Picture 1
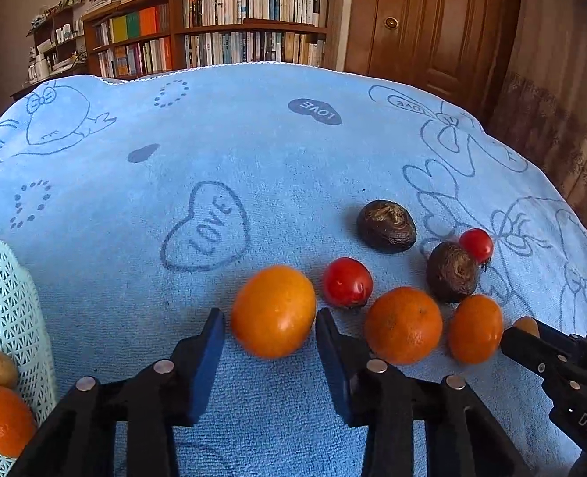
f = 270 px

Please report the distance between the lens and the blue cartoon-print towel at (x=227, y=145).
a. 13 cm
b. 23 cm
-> b
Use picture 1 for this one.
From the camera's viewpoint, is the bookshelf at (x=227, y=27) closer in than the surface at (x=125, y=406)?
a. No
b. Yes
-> a
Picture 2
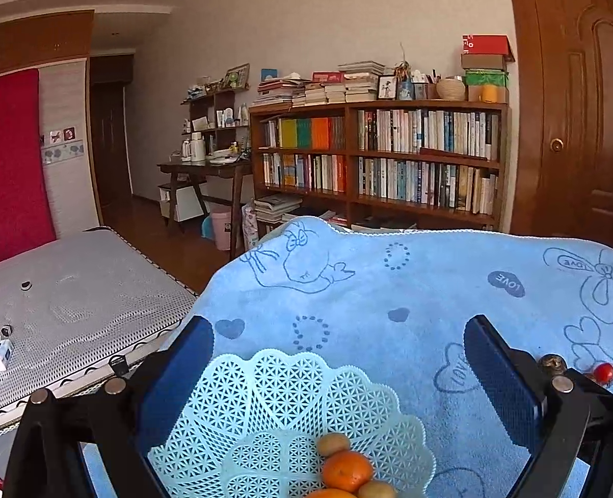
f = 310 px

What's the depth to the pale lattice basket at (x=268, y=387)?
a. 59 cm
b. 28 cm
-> b
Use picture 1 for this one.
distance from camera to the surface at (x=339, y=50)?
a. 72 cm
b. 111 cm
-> b
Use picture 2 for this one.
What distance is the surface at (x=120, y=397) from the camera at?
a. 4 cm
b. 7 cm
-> b
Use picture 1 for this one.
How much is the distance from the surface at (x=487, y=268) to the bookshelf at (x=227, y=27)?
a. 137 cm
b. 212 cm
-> a
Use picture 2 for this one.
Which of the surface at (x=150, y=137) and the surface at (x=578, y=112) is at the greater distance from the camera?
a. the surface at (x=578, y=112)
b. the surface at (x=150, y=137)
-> b
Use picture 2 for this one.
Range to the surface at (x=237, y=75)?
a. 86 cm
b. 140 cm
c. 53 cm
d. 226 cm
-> d
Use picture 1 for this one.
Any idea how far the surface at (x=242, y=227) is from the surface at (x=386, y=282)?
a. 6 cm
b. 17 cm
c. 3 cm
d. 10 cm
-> d
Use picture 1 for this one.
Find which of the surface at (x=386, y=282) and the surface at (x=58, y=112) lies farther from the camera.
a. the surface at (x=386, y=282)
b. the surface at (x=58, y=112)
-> b
